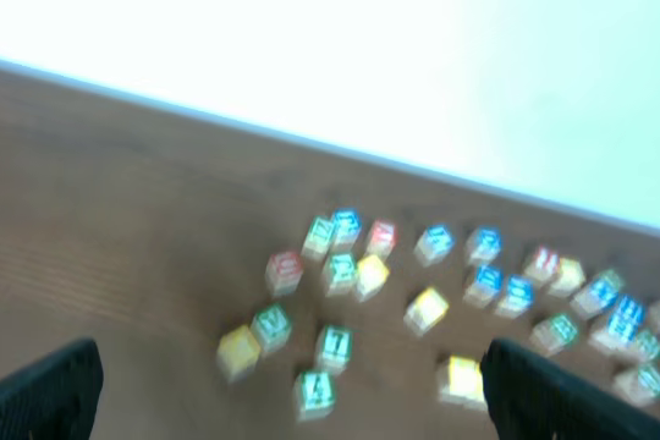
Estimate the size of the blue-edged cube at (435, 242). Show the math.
True size ~ 5.4 cm
Opposite edges: (419, 259), (448, 230)
Size in pixels = sqrt((448 - 419)**2 + (259 - 230)**2) = 41 px
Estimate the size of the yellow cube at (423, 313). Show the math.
True size ~ 5.2 cm
Opposite edges: (410, 327), (441, 296)
Size in pixels = sqrt((441 - 410)**2 + (327 - 296)**2) = 44 px
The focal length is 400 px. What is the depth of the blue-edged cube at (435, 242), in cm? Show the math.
Depth = focal length * true size / size in pixels = 400 * 5.4 / 41 = 52.7 cm
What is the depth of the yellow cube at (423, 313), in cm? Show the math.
Depth = focal length * true size / size in pixels = 400 * 5.2 / 44 = 47.3 cm
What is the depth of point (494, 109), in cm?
54.2
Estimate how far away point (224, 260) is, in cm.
47.1
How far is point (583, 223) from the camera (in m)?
0.634
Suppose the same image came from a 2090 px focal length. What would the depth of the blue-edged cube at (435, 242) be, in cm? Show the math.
Depth = focal length * true size / size in pixels = 2090 * 5.4 / 41 = 275.3 cm
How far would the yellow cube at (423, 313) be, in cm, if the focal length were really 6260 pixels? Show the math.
Depth = focal length * true size / size in pixels = 6260 * 5.2 / 44 = 739.8 cm
